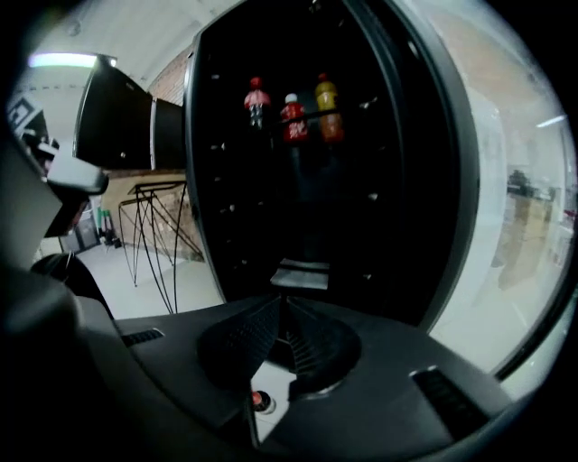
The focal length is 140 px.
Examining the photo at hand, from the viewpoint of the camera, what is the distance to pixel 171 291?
0.81 m

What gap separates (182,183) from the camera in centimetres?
70.1

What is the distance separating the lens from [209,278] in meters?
0.97

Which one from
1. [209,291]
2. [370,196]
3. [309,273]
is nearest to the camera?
[370,196]

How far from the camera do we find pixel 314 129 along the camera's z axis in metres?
0.36

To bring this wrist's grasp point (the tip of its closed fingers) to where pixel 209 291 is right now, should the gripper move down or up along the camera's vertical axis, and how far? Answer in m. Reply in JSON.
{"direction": "down", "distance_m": 0.383}

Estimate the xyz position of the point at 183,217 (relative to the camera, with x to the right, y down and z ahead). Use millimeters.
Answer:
(-1039, -106, 1156)

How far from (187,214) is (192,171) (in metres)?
1.19

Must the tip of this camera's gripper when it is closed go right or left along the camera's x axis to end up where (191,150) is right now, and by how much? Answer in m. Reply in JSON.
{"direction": "left", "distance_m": 0.184}

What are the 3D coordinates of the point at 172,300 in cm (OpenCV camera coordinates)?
(-80.8, 50.2, 70.6)

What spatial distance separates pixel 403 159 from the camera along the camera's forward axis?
108mm

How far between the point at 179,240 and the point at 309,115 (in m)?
1.69

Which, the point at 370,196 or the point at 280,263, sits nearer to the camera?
the point at 370,196

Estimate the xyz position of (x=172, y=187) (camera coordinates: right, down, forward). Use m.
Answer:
(-0.742, -0.264, 0.692)

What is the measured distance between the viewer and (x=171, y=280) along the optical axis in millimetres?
949

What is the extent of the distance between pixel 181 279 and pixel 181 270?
0.20m

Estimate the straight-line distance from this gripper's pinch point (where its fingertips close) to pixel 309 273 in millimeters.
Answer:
380

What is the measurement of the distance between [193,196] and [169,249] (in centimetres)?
179.5

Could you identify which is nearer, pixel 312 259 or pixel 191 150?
pixel 191 150

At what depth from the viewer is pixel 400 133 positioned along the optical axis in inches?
3.91

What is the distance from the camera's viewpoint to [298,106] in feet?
0.91

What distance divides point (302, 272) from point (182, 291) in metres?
0.96

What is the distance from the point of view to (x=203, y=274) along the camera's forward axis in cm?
102.6

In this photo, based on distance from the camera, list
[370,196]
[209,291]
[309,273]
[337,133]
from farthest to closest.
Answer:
1. [209,291]
2. [309,273]
3. [337,133]
4. [370,196]

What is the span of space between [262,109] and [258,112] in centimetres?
1.0

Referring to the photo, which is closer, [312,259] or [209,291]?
[312,259]

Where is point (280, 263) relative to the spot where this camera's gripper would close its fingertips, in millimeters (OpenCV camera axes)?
(-26, 84, 425)
